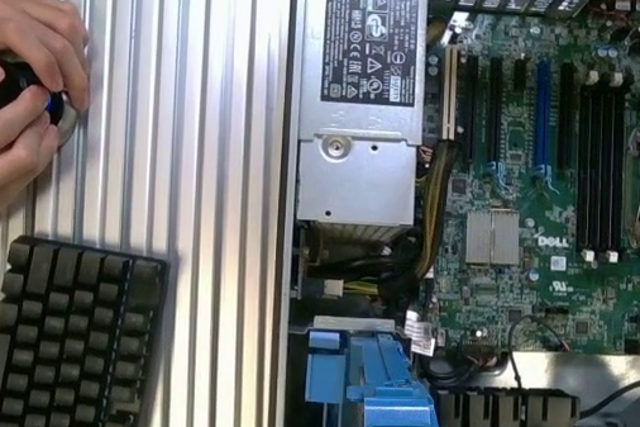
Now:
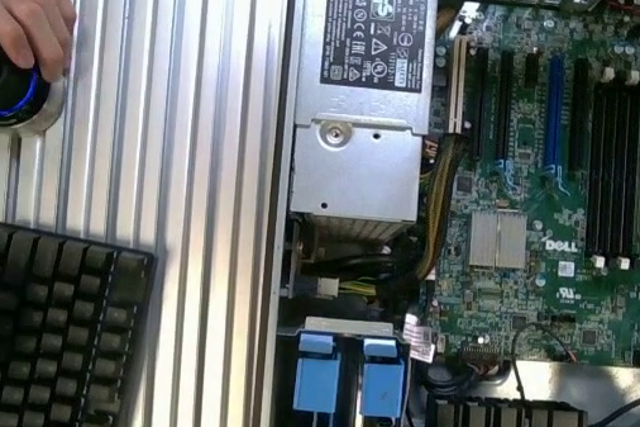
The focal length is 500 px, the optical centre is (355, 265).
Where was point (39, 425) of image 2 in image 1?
[65, 425]
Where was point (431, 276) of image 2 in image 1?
[430, 275]
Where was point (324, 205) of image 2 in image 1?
[328, 213]
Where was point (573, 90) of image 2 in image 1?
[560, 93]
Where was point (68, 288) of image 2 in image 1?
[88, 295]
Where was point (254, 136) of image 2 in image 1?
[258, 146]
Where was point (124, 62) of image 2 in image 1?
[132, 80]
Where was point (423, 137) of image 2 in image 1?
[417, 147]
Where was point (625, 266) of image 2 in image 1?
[614, 259]
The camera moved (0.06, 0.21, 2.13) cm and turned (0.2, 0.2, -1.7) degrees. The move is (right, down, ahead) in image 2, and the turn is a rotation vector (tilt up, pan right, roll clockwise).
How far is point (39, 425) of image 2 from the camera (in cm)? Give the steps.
Same point in image 1: (65, 425)
Lens distortion: small
Without the rotation = (65, 425) rotated by (-0.2, -0.2, 1.7) degrees = (58, 419)
Shift in x = 58 - 39 = 19 px
Pixels from centre = 58 - 355 = -297 px
Depth = (focal length * move right - pixels from centre * move ahead) / shift = (500 * 0.06 - (-297) * 2.13) / 19 = (30 - (-632.61)) / 19 = 662.61 / 19 = 34.9 cm
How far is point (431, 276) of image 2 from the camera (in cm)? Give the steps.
Same point in image 1: (430, 275)
Lens distortion: small
Without the rotation = (430, 275) rotated by (-0.2, -0.2, 1.7) degrees = (428, 279)
Shift in x = 428 - 431 = -3 px, too small to triangulate
Depth by eye ≈ 33.4 cm
